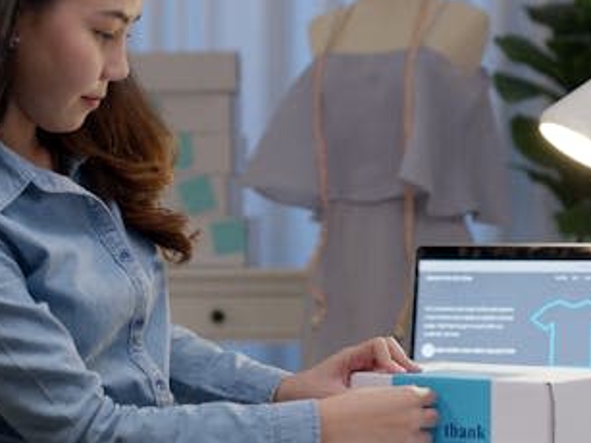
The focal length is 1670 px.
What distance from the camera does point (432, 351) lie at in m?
2.32

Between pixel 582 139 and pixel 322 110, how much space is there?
1398 millimetres

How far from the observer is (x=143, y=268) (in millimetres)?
1787

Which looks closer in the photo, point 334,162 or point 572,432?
point 572,432

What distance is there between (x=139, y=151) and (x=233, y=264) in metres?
1.99

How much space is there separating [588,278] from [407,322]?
15.9 inches

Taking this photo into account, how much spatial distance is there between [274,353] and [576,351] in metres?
2.02

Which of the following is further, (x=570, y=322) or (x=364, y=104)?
(x=364, y=104)

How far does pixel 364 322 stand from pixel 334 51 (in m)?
0.58

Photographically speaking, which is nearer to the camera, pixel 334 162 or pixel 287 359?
pixel 334 162

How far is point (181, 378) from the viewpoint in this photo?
1906 mm

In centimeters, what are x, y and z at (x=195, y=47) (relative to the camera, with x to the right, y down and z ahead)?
(-25, -44, 422)

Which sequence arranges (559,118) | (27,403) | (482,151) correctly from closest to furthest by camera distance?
(27,403) → (559,118) → (482,151)

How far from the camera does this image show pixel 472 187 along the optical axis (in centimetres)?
345

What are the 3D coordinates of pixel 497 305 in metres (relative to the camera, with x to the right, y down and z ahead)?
(0.28, 0.12, 2.30)

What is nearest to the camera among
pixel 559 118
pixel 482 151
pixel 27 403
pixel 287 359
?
pixel 27 403

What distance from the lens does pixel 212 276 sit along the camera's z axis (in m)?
3.79

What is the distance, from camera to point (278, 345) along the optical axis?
420 centimetres

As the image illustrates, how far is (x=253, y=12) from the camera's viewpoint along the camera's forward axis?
166 inches

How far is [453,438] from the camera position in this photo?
1.71 metres

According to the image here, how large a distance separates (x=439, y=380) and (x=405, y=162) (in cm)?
168

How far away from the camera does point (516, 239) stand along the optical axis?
404cm

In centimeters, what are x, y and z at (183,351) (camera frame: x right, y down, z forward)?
(-13, 15, 192)
